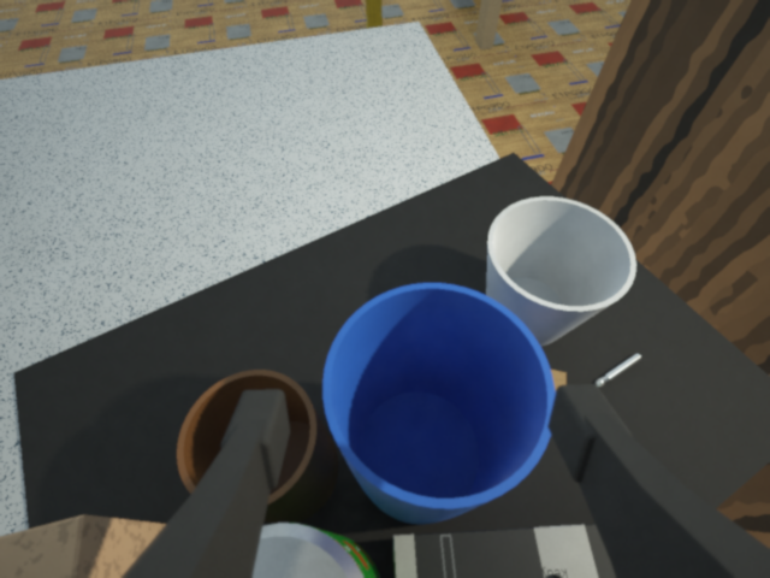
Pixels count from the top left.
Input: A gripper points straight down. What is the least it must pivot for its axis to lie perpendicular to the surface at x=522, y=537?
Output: ~0°
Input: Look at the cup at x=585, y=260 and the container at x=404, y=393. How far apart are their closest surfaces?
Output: ~5.1cm
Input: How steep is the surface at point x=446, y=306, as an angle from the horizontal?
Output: ~90°
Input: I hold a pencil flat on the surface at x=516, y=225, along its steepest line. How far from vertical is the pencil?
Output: ~10°
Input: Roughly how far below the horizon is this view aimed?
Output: ~58°
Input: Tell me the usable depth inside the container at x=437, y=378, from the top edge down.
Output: ~13.0cm
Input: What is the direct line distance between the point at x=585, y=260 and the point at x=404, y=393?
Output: ~15.9cm
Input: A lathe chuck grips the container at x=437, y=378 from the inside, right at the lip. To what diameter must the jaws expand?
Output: ~8.0cm
